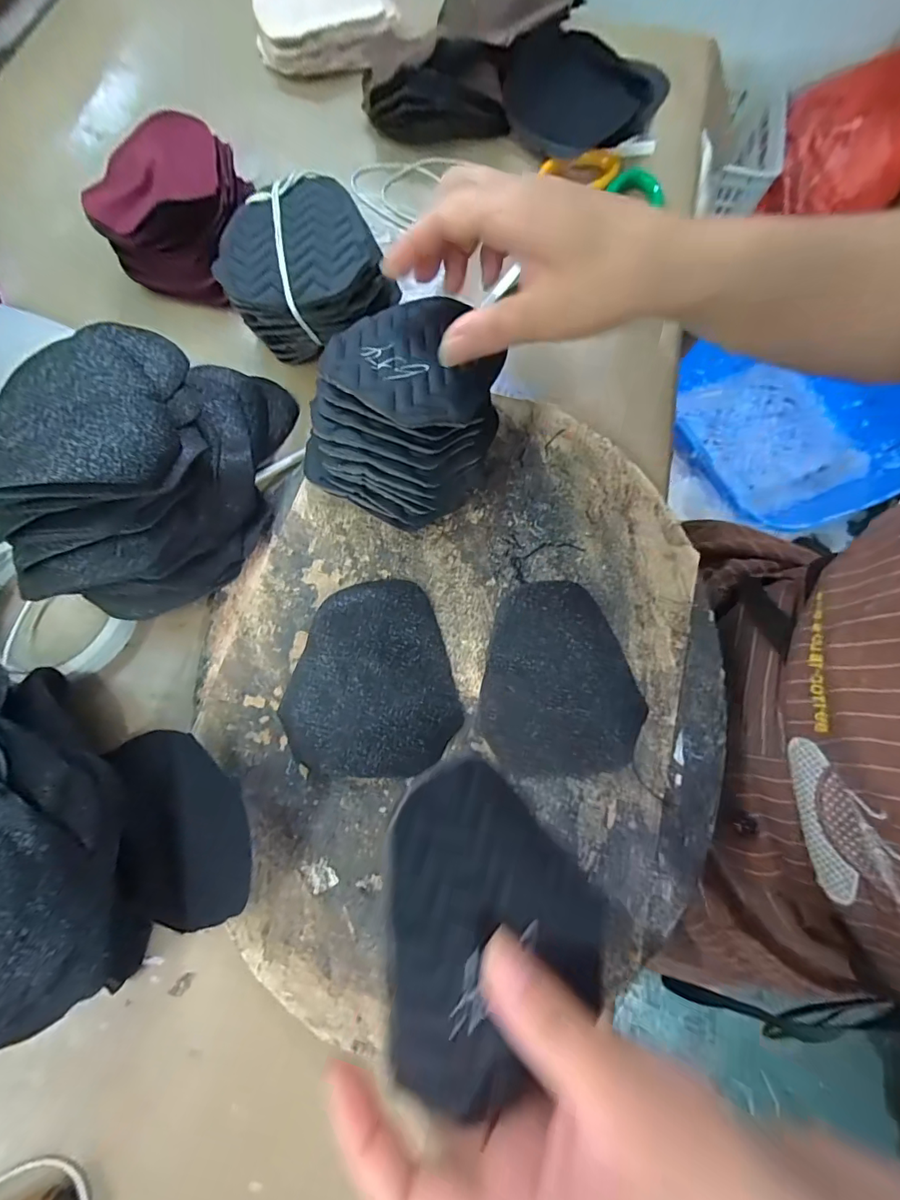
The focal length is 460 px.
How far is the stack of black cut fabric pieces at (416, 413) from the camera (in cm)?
25.4
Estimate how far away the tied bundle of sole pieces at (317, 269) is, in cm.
30.1
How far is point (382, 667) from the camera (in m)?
0.245
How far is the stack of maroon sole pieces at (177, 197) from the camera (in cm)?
33.3
